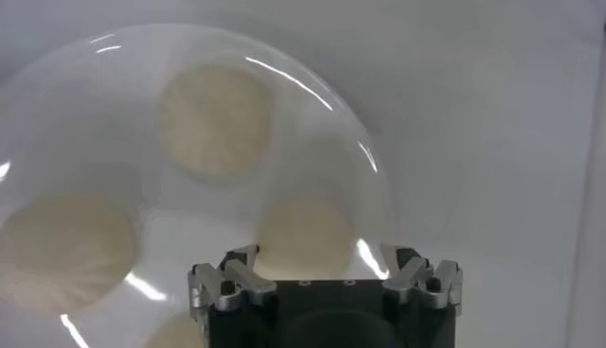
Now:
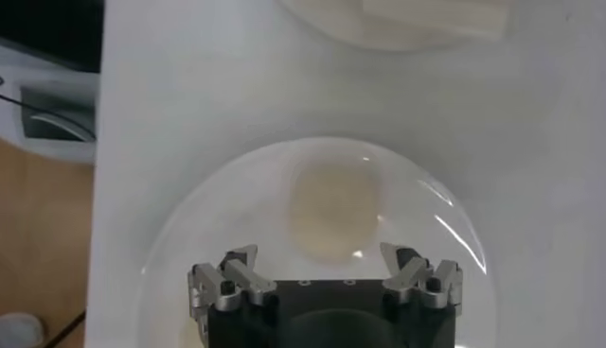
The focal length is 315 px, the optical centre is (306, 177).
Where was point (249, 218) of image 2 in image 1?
[111, 117]
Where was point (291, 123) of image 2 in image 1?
[179, 17]
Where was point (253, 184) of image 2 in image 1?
[118, 73]
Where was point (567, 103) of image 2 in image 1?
[481, 47]
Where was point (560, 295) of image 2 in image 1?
[460, 246]
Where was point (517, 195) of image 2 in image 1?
[426, 135]
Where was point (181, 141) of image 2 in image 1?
[32, 13]
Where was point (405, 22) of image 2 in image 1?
out of view
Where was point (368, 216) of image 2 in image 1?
[259, 133]
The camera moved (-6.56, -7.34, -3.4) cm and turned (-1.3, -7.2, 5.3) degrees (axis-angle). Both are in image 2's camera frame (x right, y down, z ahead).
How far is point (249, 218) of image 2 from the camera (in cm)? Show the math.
Same point in image 1: (111, 117)
Lens distortion: small
With the camera's turn undone = (111, 117) rotated by (1.3, 7.2, -5.3) degrees = (157, 129)
Shift in x = 157 - 249 = -92 px
Pixels from centre = 157 - 306 = -149 px
Depth = (focal length * move right - pixels from centre * move ahead) / shift = (315 * (-6.56) - (-149) * (-3.4)) / (-92) = (-2066.4 - 506.6) / (-92) = -2573 / (-92) = 28.0 cm
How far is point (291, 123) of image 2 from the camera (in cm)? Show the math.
Same point in image 1: (179, 17)
Lens distortion: small
With the camera's turn undone = (179, 17) rotated by (1.3, 7.2, -5.3) degrees = (208, 25)
Shift in y = 25 - 123 = -98 px
Pixels from centre = 25 - 177 = -152 px
Depth = (focal length * move down - pixels from centre * move ahead) / shift = (315 * (-7.34) - (-152) * (-3.4)) / (-98) = (-2312.1 - 516.8) / (-98) = -2828.9 / (-98) = 28.9 cm
